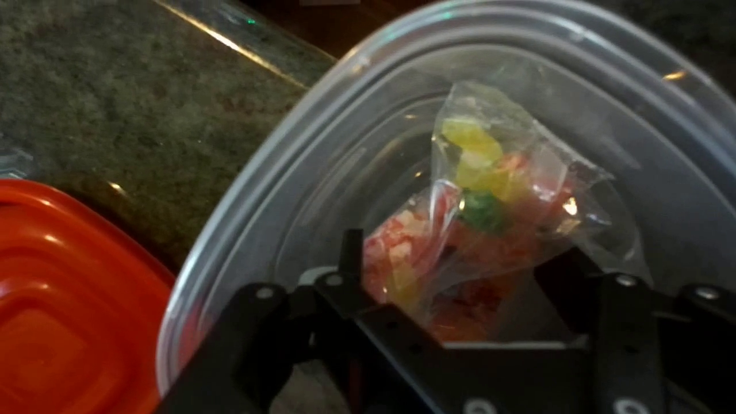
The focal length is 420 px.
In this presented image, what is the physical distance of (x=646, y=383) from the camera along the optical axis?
0.08m

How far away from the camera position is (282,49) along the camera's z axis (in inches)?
7.06

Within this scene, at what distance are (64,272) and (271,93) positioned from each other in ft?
0.40

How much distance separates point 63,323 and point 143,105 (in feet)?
0.35

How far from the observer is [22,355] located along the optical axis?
19.9 cm

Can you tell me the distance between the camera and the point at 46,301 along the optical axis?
19.2 cm

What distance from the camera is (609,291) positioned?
0.11 m

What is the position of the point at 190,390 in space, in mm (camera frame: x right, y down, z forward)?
(-35, 35, 82)

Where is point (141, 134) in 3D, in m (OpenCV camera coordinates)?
(-0.102, -0.033, 0.187)

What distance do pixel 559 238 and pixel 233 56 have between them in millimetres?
148

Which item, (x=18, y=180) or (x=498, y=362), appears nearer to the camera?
(x=498, y=362)

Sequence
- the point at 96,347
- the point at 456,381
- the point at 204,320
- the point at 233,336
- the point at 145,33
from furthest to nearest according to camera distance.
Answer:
the point at 96,347 > the point at 145,33 > the point at 204,320 > the point at 233,336 > the point at 456,381

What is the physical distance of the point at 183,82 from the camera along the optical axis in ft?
0.59

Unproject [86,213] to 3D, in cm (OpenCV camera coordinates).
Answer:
(-12.1, 0.2, 18.0)

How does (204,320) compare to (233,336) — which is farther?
(204,320)

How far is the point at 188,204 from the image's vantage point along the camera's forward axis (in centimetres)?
19.3

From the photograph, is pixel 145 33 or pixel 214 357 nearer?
pixel 214 357

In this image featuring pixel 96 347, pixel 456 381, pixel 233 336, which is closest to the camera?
pixel 456 381

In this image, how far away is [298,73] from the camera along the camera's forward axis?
0.590ft

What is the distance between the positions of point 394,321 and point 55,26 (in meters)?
0.19

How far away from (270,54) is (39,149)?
0.373 feet

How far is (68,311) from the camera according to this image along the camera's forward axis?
193 millimetres

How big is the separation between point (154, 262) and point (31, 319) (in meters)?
0.07
